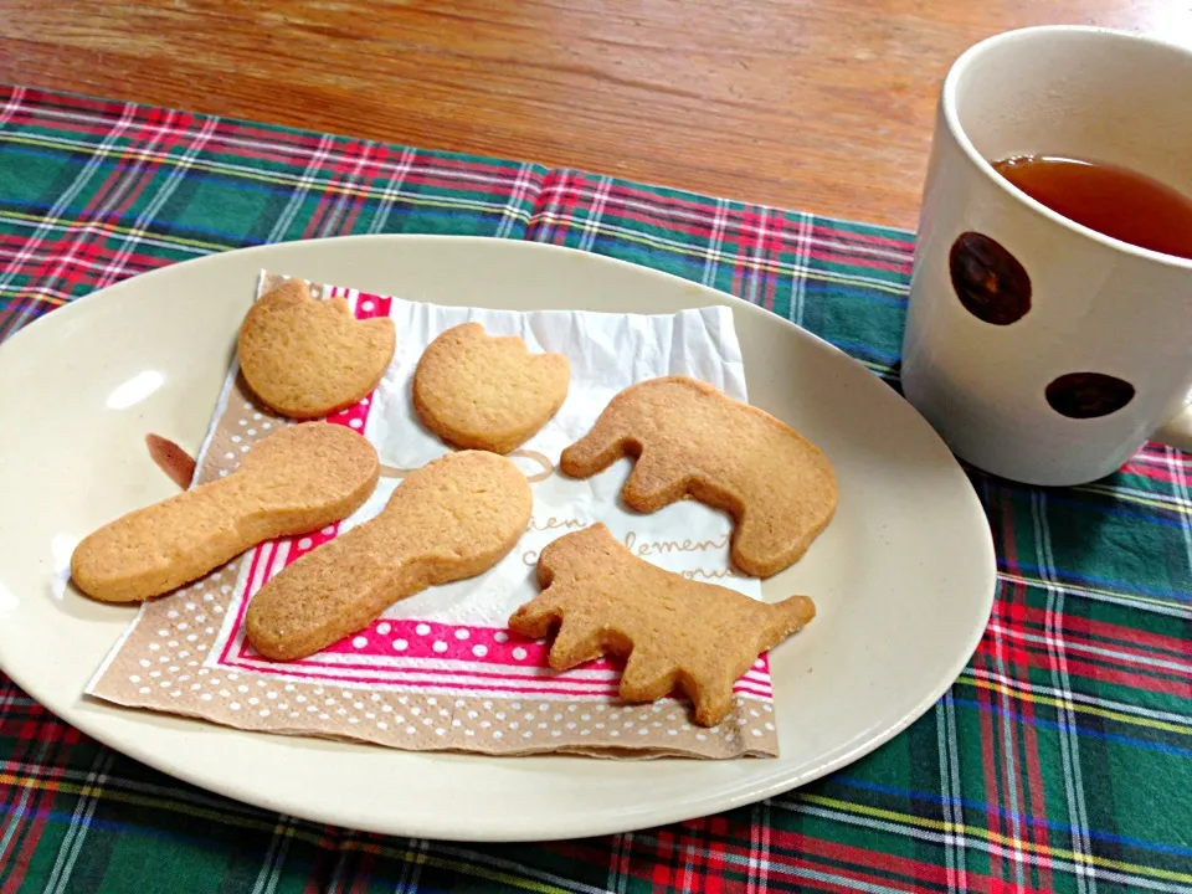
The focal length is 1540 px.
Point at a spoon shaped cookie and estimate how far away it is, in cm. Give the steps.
Location: (230, 514)
Edges: (76, 584), (374, 450)
Size in pixels = √((374 - 76)² + (584 - 450)²) = 327 px
Real size ≈ 8.3 cm
Distance from the camera = focal length × real size / size in pixels = 1540 × 8.3 / 327 = 39.1 cm
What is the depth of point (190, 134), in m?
0.546
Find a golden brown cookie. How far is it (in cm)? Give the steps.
Location: (651, 621)
Edges: (539, 594), (760, 653)
Size in pixels = √((760 - 539)² + (653 - 594)²) = 229 px
Real size ≈ 5.6 cm
Distance from the camera = focal length × real size / size in pixels = 1540 × 5.6 / 229 = 37.7 cm
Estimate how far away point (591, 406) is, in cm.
43.7
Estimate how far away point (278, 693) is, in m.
0.367
